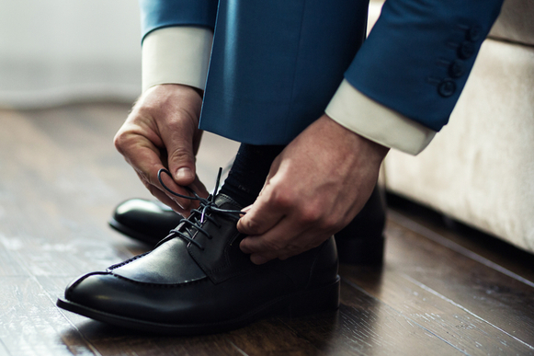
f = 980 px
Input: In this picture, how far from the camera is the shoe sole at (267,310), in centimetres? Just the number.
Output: 98
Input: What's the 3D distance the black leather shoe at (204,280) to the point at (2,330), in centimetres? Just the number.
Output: 20
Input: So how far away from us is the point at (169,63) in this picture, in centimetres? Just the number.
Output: 108
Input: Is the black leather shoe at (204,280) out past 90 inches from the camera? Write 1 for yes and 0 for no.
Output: 0
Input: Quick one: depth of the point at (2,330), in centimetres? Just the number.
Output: 93
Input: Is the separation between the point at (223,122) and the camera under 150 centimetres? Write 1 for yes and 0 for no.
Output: 1
